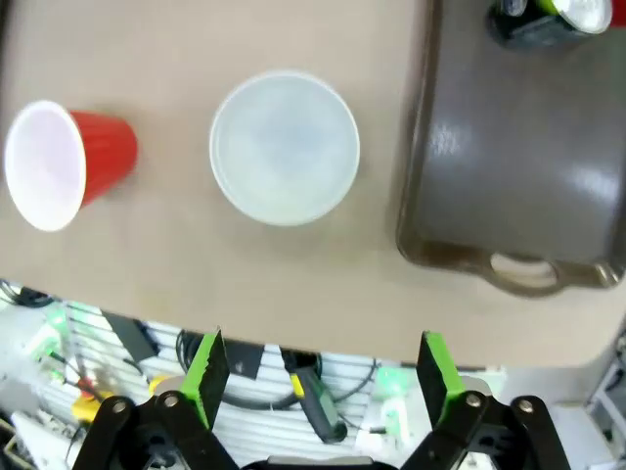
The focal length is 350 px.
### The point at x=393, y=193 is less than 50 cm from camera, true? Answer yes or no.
Yes.

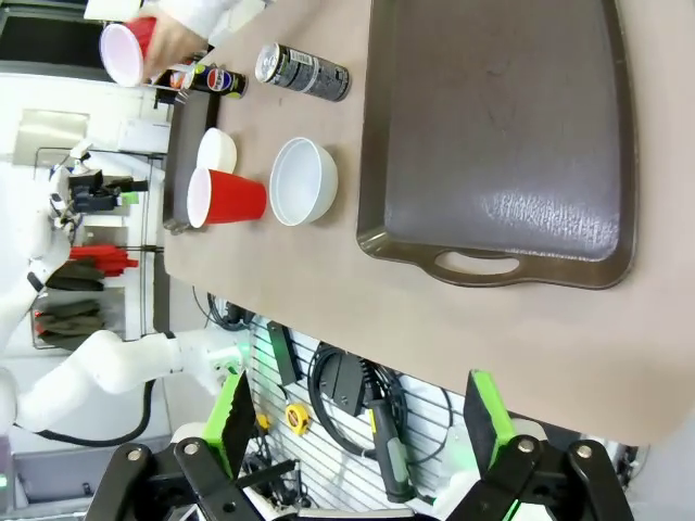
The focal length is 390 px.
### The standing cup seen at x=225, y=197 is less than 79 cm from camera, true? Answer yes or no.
Yes.

